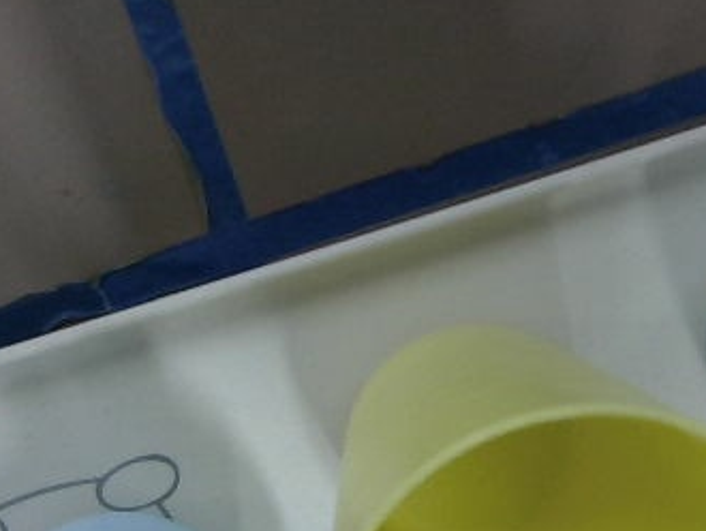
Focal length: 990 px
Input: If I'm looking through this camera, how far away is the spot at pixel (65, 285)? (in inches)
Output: Around 8.5 inches.
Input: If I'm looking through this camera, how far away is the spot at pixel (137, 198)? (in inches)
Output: Around 8.4 inches.
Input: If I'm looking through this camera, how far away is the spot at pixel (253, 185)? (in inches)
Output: Around 8.5 inches.
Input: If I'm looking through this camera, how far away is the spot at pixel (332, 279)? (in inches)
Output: Around 8.5 inches.
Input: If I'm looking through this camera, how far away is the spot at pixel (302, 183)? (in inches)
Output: Around 8.5 inches.
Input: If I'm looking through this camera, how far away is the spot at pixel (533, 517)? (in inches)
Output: Around 8.7 inches.
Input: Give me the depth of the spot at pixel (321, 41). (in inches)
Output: It's about 8.3 inches away.
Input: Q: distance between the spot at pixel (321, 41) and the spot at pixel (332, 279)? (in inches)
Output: Approximately 2.0 inches.
